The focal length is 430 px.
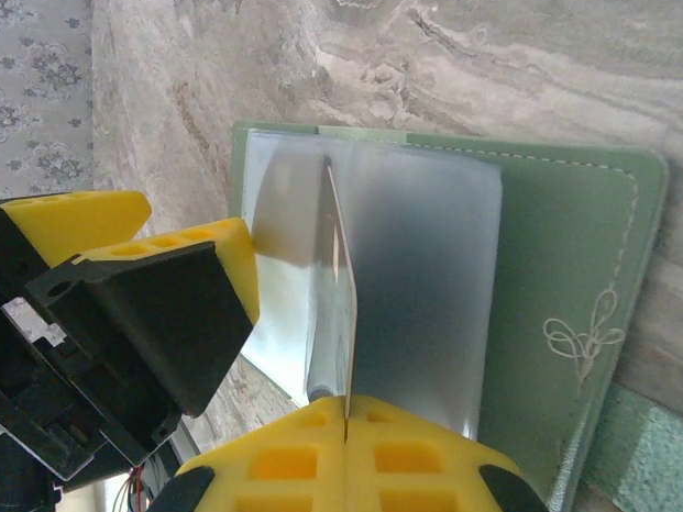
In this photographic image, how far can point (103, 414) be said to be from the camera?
0.400 ft

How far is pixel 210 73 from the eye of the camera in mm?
220

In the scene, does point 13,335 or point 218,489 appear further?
point 13,335

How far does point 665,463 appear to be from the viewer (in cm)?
7.3

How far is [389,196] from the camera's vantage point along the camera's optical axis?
0.368 feet

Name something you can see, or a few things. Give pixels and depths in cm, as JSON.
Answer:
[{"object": "thin credit card", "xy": [338, 289], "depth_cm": 12.9}, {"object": "flat sage-green card holder", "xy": [560, 245], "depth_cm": 8.4}]

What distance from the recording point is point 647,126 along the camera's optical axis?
73 millimetres

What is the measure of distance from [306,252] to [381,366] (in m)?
0.049

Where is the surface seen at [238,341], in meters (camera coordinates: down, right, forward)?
(0.029, -0.036, 0.148)

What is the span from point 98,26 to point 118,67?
101mm

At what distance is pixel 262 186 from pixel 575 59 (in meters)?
0.115

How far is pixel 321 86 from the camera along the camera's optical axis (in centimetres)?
14.5

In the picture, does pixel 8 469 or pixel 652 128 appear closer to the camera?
pixel 652 128

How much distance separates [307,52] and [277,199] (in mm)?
53

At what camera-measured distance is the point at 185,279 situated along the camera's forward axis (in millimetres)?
128

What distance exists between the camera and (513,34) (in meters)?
0.091

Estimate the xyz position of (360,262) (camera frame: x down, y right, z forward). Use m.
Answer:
(0.002, 0.005, 0.122)

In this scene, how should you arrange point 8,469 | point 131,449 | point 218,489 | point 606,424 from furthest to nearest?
point 8,469 > point 131,449 > point 606,424 > point 218,489
